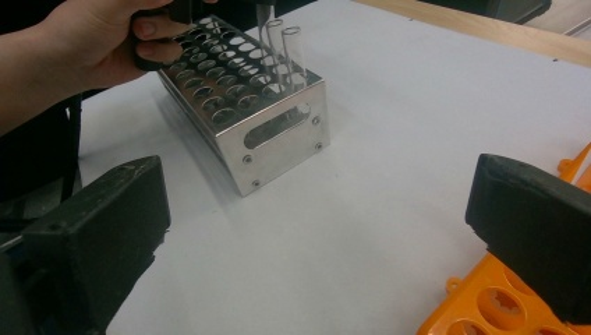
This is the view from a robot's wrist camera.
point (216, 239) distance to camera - 24.8 cm.
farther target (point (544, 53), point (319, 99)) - Point (544, 53).
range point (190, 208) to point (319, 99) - 15.1 cm.
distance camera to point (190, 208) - 27.6 cm.
